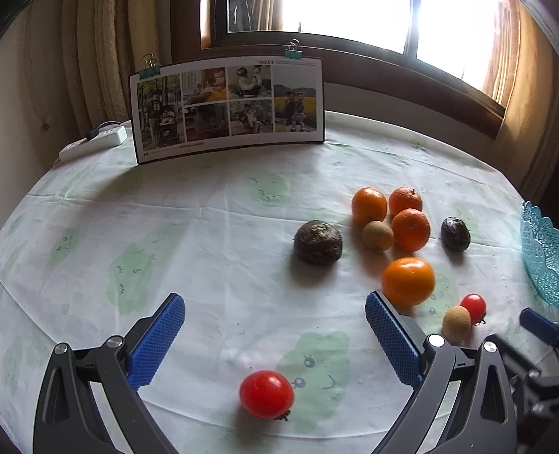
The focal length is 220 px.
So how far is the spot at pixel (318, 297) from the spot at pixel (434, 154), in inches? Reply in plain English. The actual distance between the spot at pixel (318, 297) and the spot at pixel (434, 154) is close to 16in.
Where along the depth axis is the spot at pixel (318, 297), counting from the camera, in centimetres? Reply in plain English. The camera sees the spot at pixel (318, 297) at a depth of 15cm.
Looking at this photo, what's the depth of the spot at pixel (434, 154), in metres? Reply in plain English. From where the picture was taken, the spot at pixel (434, 154) is about 0.37m away.
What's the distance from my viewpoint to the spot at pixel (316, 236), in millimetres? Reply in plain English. The distance between the lens and the spot at pixel (316, 236) is 165mm.
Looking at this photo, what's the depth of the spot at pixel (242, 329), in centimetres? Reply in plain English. The range from the camera to the spot at pixel (242, 329) is 13cm.
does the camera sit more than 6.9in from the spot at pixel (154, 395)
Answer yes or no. no
